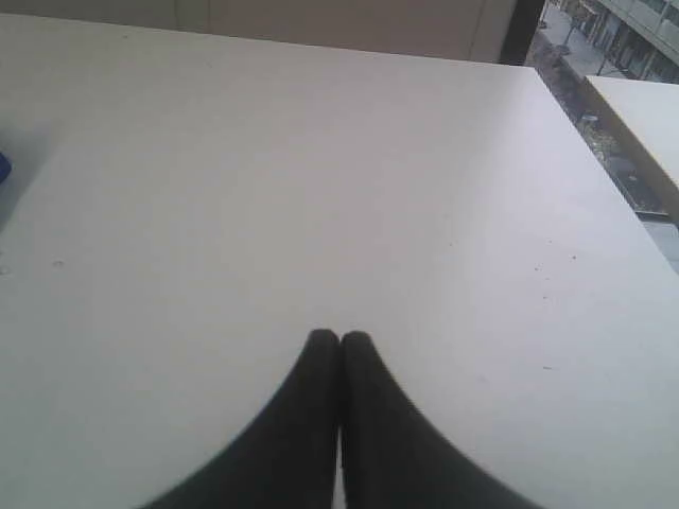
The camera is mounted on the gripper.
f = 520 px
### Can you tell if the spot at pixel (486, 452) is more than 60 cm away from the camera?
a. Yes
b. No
b

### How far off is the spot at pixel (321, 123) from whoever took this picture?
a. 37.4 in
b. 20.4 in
b

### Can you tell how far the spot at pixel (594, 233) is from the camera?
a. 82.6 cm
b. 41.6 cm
b

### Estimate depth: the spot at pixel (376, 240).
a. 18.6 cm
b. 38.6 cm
b

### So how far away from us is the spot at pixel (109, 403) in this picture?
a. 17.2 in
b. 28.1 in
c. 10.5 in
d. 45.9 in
c

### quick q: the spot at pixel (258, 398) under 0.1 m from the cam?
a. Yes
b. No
b

